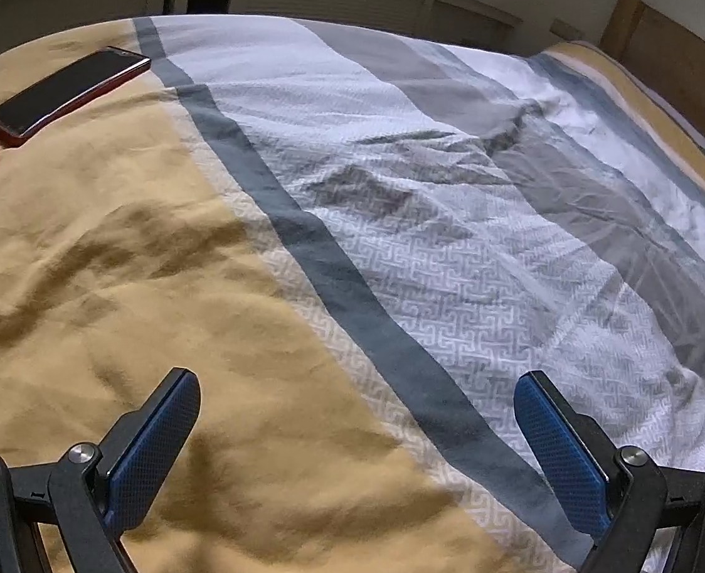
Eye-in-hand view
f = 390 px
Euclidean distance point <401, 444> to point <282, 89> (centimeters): 26
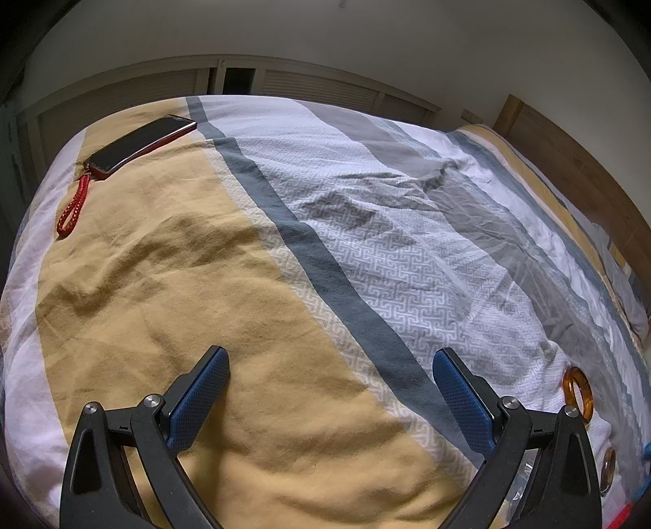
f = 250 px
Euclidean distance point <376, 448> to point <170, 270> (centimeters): 15
